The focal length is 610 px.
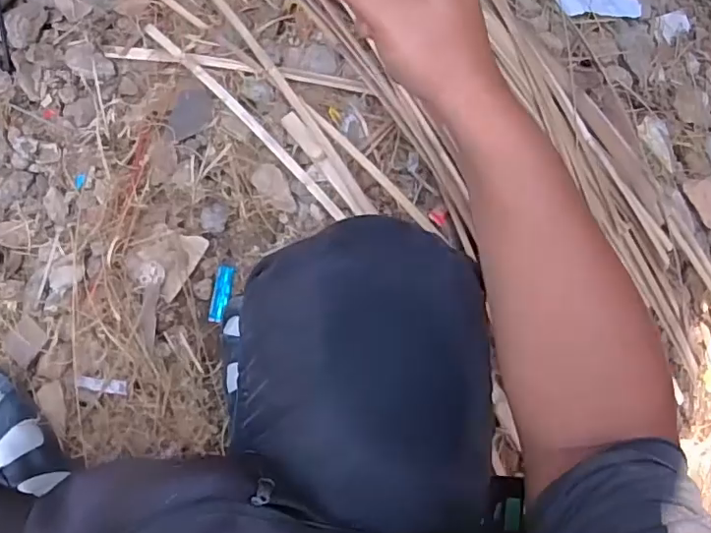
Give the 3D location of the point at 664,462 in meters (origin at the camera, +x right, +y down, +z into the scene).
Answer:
(0.182, 0.095, 0.295)

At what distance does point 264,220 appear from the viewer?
0.77 metres

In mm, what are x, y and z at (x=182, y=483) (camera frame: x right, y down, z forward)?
(-100, 130, 335)

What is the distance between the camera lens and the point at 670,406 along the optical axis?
0.33 meters

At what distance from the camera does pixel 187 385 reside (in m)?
0.70

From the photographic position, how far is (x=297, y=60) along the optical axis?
794 millimetres

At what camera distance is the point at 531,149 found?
32.5 centimetres

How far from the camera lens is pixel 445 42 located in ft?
1.05

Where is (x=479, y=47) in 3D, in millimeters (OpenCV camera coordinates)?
(78, -122, 326)

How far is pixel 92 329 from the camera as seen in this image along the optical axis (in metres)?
0.65

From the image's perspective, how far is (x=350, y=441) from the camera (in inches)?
14.48

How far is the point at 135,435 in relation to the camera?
25.65 inches
